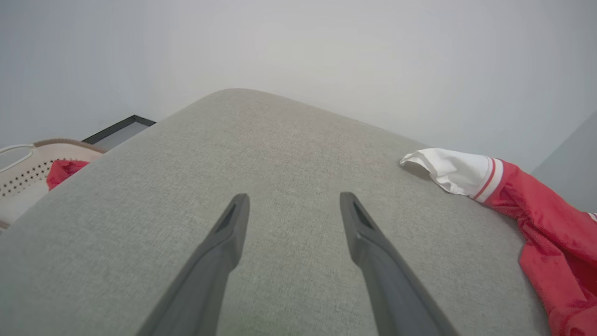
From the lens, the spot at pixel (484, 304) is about 213 millimeters away.
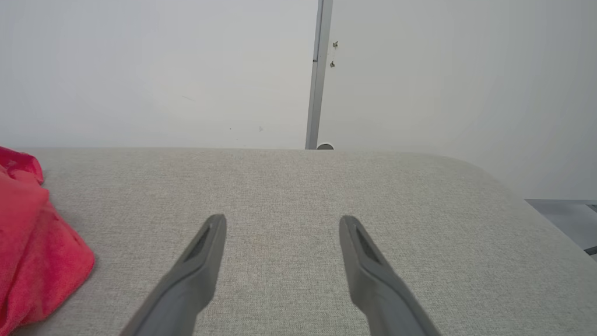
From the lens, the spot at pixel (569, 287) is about 227 millimeters away.
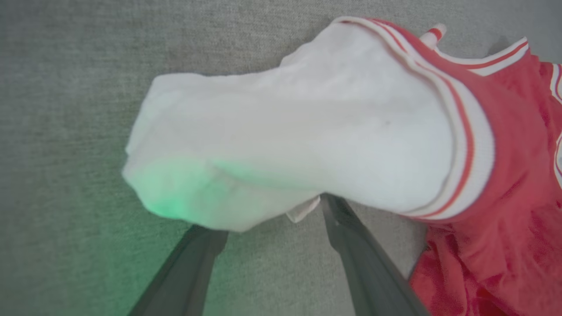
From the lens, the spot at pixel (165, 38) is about 88 millimeters away.
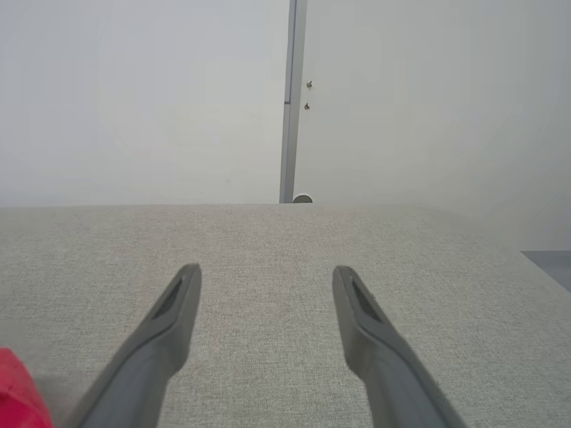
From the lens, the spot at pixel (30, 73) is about 489 millimeters away.
